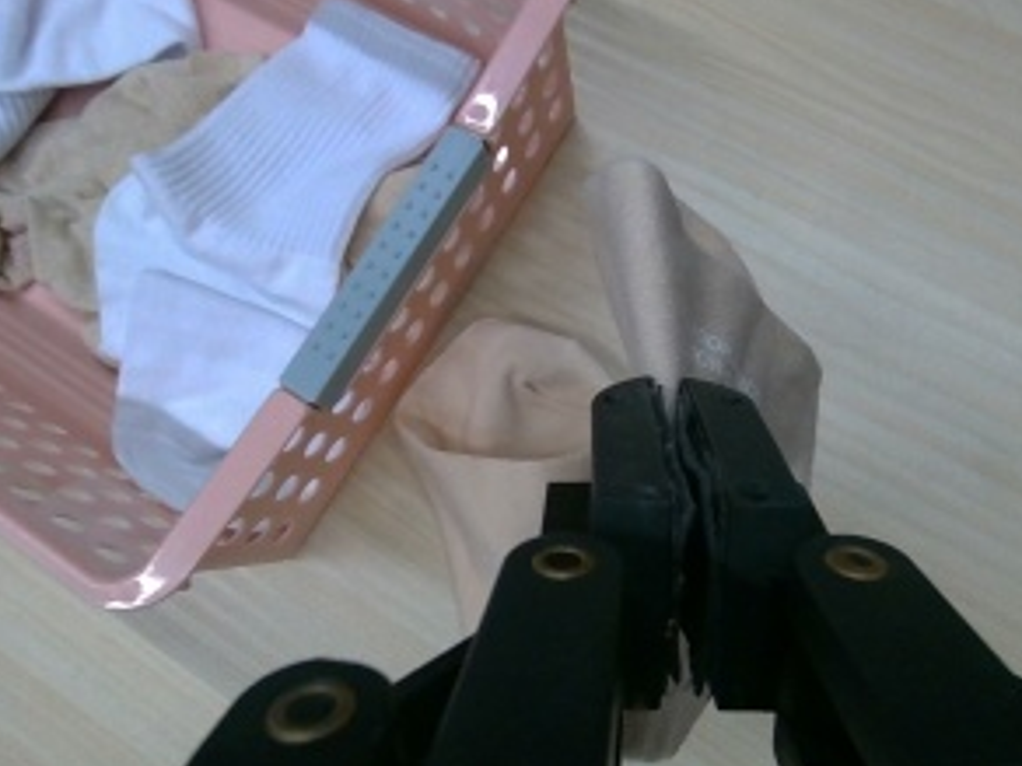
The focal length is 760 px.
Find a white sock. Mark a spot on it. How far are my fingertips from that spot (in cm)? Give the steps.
Where the fingertips would meet: at (660, 439), depth ≈ 11.2 cm
White sock: at (211, 344), depth ≈ 25.8 cm
Ahead = object depth − fingertip depth = 25.8 − 11.2 = 14.6 cm
Right of the fingertips ≈ -14.1 cm
Down from the fingertips ≈ -2.4 cm
Straight-line distance = √(ahead² + right² + down²) = √(14.6² + (-14.1)² + (-2.4)²) = 20.4 cm
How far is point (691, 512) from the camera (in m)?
0.088
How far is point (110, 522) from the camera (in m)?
0.212
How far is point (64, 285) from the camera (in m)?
0.266
